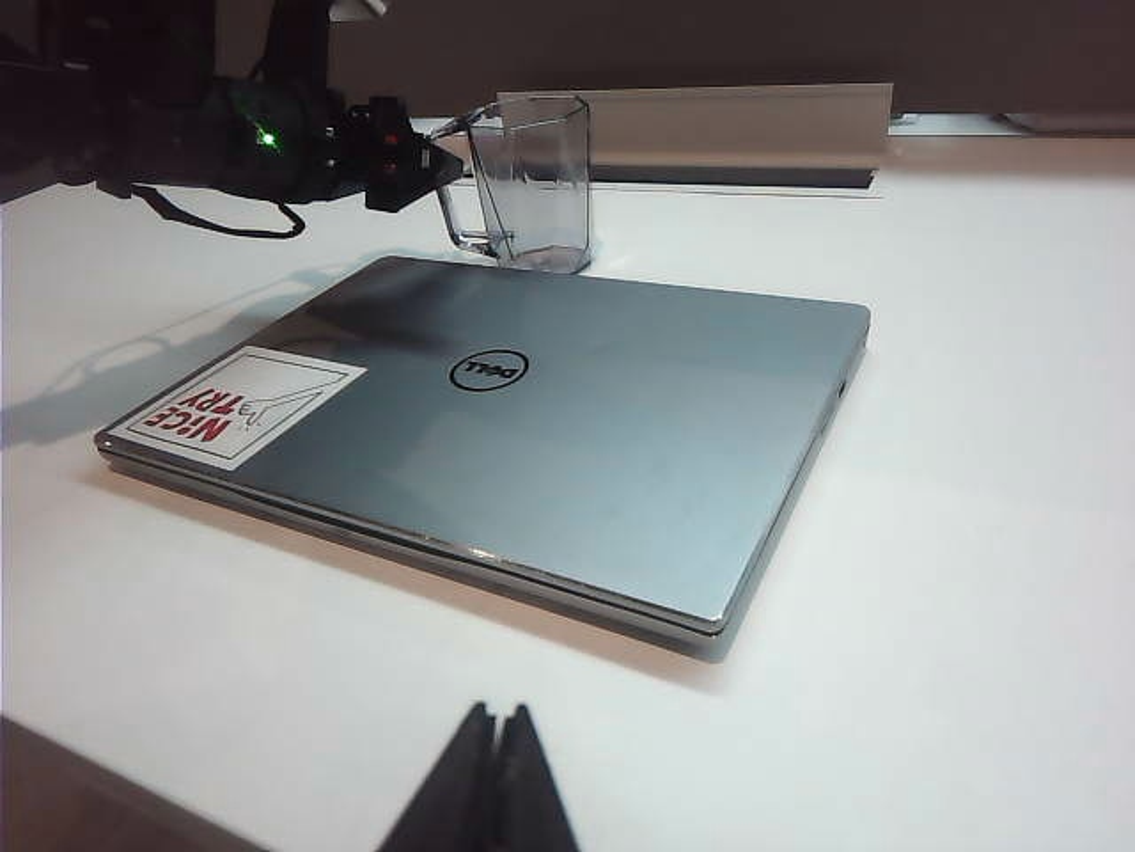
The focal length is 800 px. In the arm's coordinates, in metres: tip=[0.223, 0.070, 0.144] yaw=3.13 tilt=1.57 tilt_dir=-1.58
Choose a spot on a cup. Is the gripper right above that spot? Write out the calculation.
Cup: at (529, 142)
Going straight down, the gripper lands: below the picture
Error right in the picture ≈ -0.030 m
Error up in the picture ≈ 0.436 m
Picture right, in the arm's axes = (cos(yaw), sin(yaw)) = (cos(3.13), sin(3.13)) = (-1.000, 0.012)
Picture up, in the arm's axes = (-sin(yaw), cos(yaw)) = (-0.012, -1.000)
Move = error right * picture right + error up * picture up = -0.030 * (-1.000, 0.012) + 0.436 * (-0.012, -1.000) = (0.025, -0.436) m
New position = tip + move = (0.223, 0.070) + (0.025, -0.436) = (0.248, -0.366) m
Distance to move = sqrt(0.025^2 + (-0.436)^2) = 0.437 m
Lined up (within 0.02 m)? 0.437 >= 0.02, so no
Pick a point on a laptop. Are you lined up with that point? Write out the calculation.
Laptop: at (589, 448)
Going straight down, the gripper lands: below the picture
Error right in the picture ≈ 0.000 m
Error up in the picture ≈ 0.223 m
Picture right, in the arm's axes = (cos(yaw), sin(yaw)) = (cos(3.13), sin(3.13)) = (-1.000, 0.012)
Picture up, in the arm's axes = (-sin(yaw), cos(yaw)) = (-0.012, -1.000)
Move = error right * picture right + error up * picture up = 0.000 * (-1.000, 0.012) + 0.223 * (-0.012, -1.000) = (-0.003, -0.223) m
New position = tip + move = (0.223, 0.070) + (-0.003, -0.223) = (0.220, -0.153) m
Distance to move = sqrt((-0.003)^2 + (-0.223)^2) = 0.223 m
Lined up (within 0.02 m)? 0.223 >= 0.02, so no
